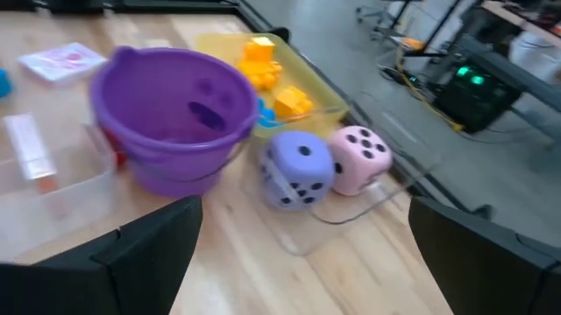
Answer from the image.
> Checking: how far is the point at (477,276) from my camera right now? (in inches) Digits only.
3.0
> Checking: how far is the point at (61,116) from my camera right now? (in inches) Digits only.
15.5
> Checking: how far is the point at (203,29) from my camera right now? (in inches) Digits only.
26.4
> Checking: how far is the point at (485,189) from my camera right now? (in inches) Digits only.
81.3
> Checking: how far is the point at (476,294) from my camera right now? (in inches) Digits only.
3.0
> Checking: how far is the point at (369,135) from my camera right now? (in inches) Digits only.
17.2
